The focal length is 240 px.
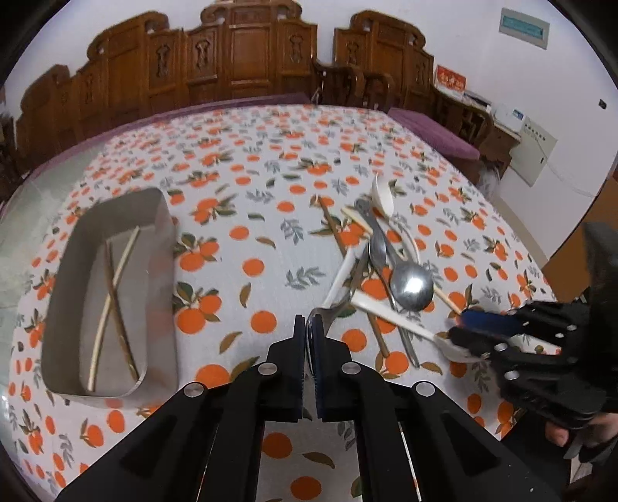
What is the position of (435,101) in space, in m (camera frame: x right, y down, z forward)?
(0.820, -1.043, 1.114)

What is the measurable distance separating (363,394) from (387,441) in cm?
2.0

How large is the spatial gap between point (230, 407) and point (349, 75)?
92.1cm

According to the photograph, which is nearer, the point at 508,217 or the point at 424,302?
the point at 424,302

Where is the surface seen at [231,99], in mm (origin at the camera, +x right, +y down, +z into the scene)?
(-388, -818, 942)

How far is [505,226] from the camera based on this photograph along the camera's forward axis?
13.09 inches

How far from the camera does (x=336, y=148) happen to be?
1.315ft

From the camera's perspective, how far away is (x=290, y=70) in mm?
933

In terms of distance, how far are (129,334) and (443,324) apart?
296 mm

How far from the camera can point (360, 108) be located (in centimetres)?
67.6

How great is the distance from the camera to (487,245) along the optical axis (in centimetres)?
28.7

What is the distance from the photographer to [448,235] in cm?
28.7

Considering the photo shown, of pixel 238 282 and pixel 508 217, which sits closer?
pixel 238 282

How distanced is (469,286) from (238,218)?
0.285 m

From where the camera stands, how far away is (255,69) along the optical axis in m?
0.889

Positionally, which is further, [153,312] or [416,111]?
[416,111]

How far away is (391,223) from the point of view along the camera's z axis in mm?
284

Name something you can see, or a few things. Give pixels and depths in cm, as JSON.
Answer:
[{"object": "orange-print tablecloth", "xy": [246, 182], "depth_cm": 30.6}, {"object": "grey metal tray", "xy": [161, 247], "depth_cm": 18.2}]
